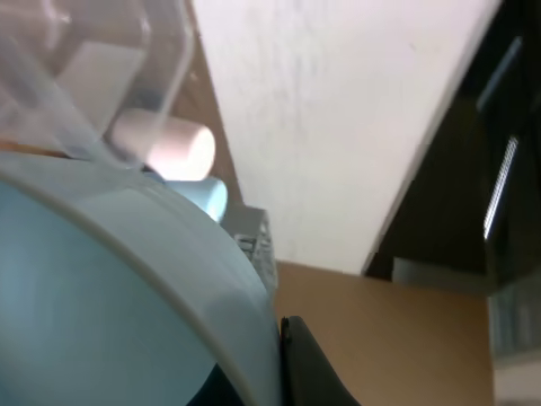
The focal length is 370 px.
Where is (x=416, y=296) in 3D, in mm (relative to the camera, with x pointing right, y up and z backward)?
(474, -302, -1182)

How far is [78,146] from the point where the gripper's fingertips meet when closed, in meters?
0.159

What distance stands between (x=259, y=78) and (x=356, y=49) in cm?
15.4

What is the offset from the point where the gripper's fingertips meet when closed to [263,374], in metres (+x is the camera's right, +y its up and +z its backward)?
(-0.001, 0.003, 0.029)

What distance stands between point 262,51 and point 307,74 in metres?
0.075

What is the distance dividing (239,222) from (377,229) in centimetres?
40.2

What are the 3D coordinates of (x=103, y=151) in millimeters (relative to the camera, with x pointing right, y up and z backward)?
(-90, 28, -198)

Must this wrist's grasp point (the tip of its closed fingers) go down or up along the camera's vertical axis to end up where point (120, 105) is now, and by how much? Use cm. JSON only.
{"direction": "up", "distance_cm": 10.1}

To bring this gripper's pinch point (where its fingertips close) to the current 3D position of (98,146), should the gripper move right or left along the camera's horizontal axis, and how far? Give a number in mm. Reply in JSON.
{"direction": "left", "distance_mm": 90}

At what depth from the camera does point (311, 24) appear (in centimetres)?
46.7

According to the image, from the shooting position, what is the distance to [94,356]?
12.8 cm

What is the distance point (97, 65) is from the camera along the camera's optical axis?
271mm

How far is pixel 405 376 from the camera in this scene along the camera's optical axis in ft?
3.474

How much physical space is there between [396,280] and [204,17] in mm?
1017

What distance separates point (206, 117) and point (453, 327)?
3.272ft

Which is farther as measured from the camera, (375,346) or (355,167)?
(375,346)

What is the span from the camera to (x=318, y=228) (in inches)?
38.87

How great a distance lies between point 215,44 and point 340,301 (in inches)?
35.89

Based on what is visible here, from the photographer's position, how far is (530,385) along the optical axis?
2279mm

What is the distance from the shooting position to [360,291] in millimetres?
1200

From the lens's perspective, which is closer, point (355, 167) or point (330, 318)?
point (355, 167)

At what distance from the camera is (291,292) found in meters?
1.209

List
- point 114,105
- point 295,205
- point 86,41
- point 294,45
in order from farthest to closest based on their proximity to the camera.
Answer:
point 295,205 → point 294,45 → point 86,41 → point 114,105

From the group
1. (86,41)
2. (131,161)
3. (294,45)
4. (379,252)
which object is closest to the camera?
(131,161)

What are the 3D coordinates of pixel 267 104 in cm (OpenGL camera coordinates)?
(-0.5, 16.4, -61.2)

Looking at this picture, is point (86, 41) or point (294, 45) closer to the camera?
point (86, 41)

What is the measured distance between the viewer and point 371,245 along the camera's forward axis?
102.0 centimetres
